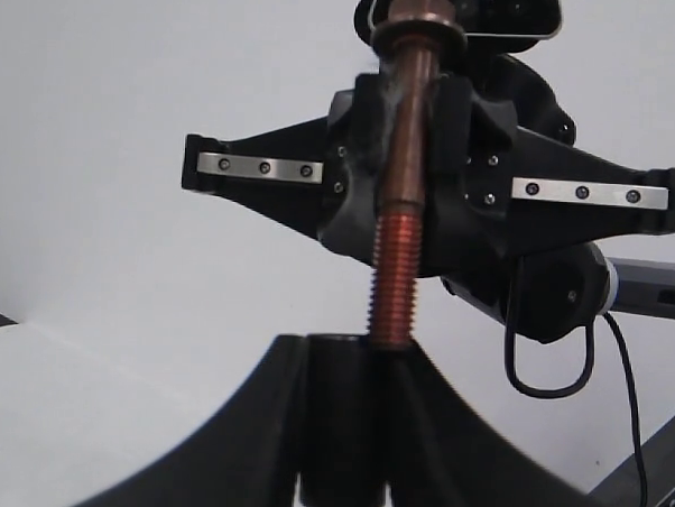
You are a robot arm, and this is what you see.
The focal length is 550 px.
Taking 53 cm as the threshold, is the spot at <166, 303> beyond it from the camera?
yes
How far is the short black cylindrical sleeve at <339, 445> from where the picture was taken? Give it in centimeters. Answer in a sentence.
In camera coordinates, the short black cylindrical sleeve at <339, 445> has a depth of 10.2 cm.
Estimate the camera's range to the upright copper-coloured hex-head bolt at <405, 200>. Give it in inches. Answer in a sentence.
From where the picture was taken, the upright copper-coloured hex-head bolt at <405, 200> is about 4.3 in away.
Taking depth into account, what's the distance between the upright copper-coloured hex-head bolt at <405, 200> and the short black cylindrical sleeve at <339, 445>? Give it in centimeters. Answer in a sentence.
From the upright copper-coloured hex-head bolt at <405, 200> to the short black cylindrical sleeve at <339, 445> it is 4.8 cm.
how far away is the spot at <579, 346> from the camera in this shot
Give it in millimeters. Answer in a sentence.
Looking through the camera, the spot at <579, 346> is about 650 mm away.
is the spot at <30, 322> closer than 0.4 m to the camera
no
